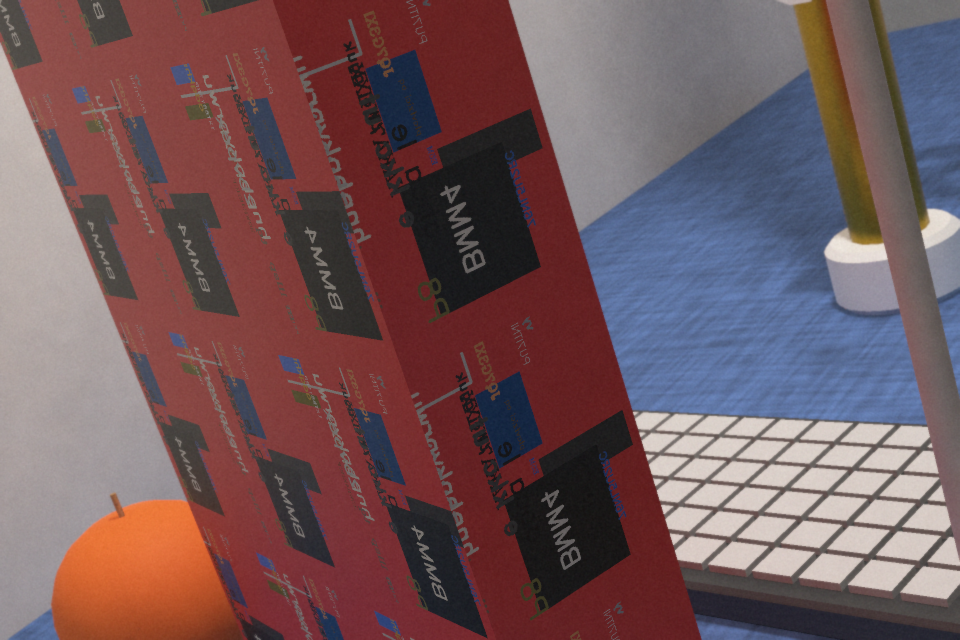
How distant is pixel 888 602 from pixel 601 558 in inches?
6.04

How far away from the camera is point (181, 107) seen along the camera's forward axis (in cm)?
34.4

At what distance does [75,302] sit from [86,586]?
0.730 ft

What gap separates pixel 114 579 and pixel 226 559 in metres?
0.09

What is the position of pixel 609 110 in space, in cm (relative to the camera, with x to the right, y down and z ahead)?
(10.4, -16.9, 113.3)

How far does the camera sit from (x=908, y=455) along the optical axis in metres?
0.54

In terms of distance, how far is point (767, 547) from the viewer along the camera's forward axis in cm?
50.2

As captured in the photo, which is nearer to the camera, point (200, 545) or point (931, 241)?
point (200, 545)

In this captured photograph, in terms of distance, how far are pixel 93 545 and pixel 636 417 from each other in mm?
252

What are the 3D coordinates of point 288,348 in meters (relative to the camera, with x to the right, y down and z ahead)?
(-0.048, 0.007, 0.353)

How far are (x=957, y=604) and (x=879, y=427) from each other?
0.444 feet

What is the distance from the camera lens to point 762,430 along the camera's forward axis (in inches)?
23.52

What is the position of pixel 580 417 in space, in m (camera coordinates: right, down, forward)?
(0.024, 0.023, 0.334)

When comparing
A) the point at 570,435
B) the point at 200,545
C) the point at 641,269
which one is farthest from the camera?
the point at 641,269

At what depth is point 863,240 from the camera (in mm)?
728

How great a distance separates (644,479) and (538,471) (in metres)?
0.03

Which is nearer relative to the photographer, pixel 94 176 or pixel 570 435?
pixel 570 435

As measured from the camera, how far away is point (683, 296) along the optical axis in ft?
2.81

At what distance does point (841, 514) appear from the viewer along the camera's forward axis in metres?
0.51

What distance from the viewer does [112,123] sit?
38.8 cm

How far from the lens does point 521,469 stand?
32.6cm

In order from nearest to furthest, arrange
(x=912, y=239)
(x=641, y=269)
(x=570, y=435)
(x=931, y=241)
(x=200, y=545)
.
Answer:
1. (x=570, y=435)
2. (x=912, y=239)
3. (x=200, y=545)
4. (x=931, y=241)
5. (x=641, y=269)

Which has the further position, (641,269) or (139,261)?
(641,269)
